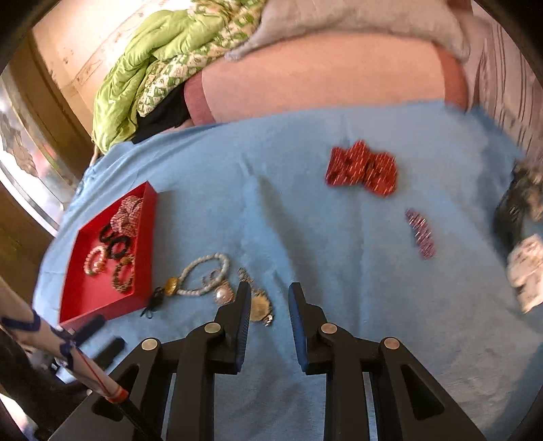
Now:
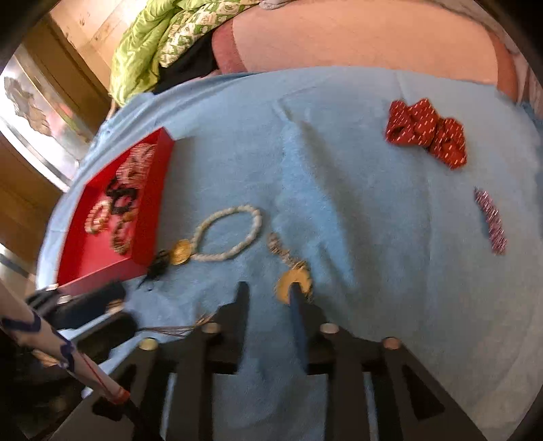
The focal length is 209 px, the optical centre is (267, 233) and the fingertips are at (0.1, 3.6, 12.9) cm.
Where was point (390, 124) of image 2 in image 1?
[329, 170]
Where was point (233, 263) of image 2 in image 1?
[212, 294]
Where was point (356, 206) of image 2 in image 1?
[301, 241]
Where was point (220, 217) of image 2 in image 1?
[199, 263]
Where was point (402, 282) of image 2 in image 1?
[338, 294]
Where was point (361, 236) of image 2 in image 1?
[305, 264]
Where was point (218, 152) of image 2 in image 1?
[193, 205]
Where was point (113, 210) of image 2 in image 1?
[109, 256]
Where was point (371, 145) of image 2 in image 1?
[314, 189]
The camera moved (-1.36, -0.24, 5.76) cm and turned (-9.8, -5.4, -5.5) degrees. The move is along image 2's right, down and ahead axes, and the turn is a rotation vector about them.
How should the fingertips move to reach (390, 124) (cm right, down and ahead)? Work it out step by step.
Same point in image 1: (329, 170)
Lens distortion: too large to triangulate
Depth ≈ 16.0 cm
Right of the camera ≈ 12.3 cm
Down from the camera ≈ -10.9 cm
Offset = (right, down, depth) - fingertips = (12.3, -10.9, 16.0) - (0.1, 3.6, 12.9) = (12.2, -14.5, 3.1) cm
Between the fingers? no
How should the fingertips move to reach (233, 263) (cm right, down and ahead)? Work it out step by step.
Same point in image 1: (212, 294)
Lens distortion: too large to triangulate
Depth ≈ 16.2 cm
Right of the camera = (x - centre x) * depth / focal length = (233 - 267) * 16.2 / 209 = -2.6 cm
Down from the camera = (y - centre y) * depth / focal length = (263 - 233) * 16.2 / 209 = 2.3 cm
Offset = (right, down, depth) - fingertips = (-2.6, 2.3, 16.2) - (0.1, 3.6, 12.9) = (-2.7, -1.3, 3.3) cm
Between the fingers? no
